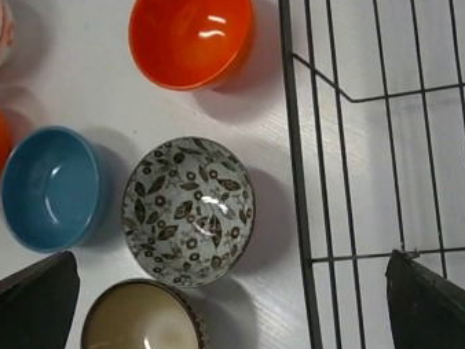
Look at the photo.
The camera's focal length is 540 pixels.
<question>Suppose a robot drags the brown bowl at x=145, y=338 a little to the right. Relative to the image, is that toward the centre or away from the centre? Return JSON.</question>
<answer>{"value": "toward the centre"}</answer>
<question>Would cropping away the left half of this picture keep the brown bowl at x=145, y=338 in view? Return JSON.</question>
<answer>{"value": "no"}</answer>
